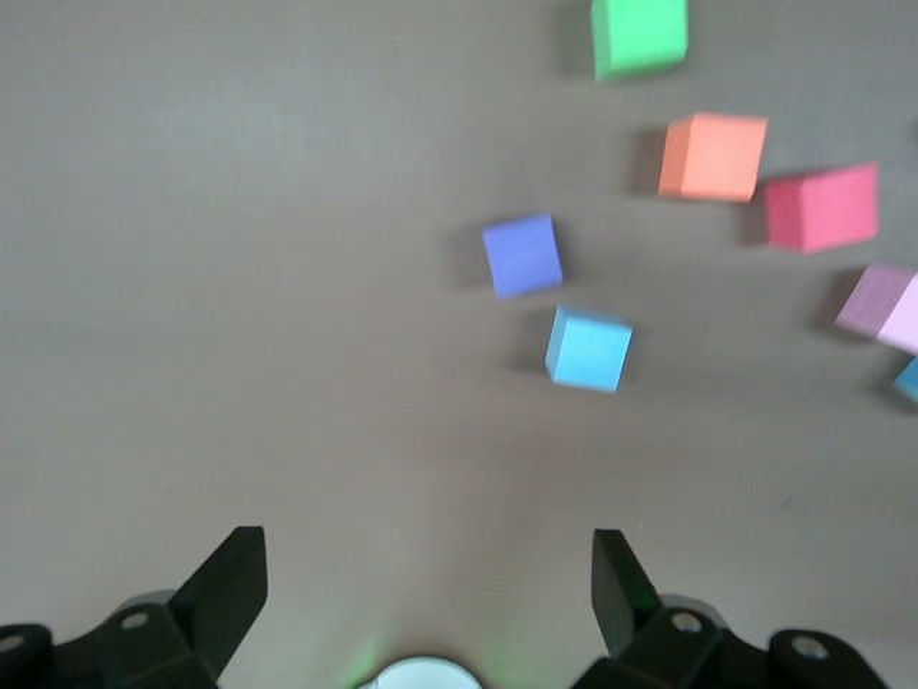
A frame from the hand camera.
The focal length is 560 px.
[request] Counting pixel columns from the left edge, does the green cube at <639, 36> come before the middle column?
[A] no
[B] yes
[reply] A
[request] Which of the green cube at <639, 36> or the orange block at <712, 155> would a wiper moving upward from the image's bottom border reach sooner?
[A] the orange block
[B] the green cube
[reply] A
